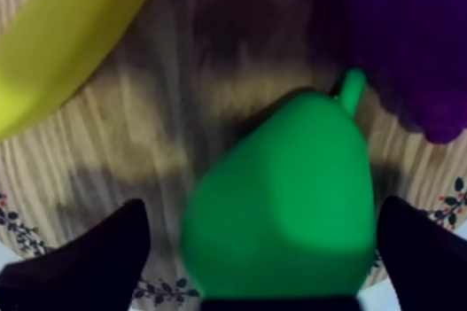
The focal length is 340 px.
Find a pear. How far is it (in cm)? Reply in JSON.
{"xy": [291, 244], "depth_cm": 9.9}
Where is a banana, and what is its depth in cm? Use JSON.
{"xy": [42, 57], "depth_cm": 8.4}
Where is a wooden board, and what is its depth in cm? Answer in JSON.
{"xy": [170, 111], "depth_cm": 13.7}
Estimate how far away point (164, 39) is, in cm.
12.2
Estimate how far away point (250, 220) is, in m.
0.102
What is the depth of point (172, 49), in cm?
12.4
